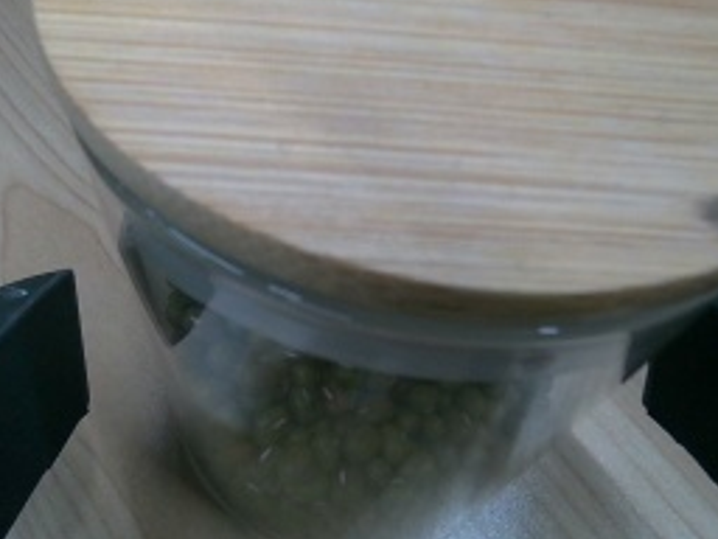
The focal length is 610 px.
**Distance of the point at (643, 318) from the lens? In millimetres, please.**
48 mm

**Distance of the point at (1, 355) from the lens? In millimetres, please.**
65 mm

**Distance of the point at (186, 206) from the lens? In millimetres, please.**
45 mm

